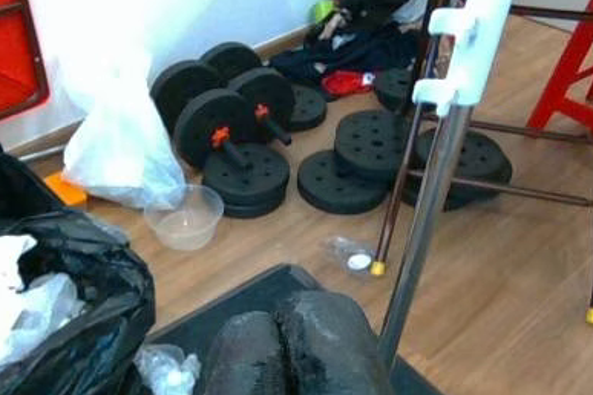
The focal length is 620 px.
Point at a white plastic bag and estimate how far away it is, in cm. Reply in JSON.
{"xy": [117, 155], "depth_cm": 138.6}
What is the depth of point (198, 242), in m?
1.340
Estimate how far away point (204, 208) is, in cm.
140.0
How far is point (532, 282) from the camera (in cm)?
127.9
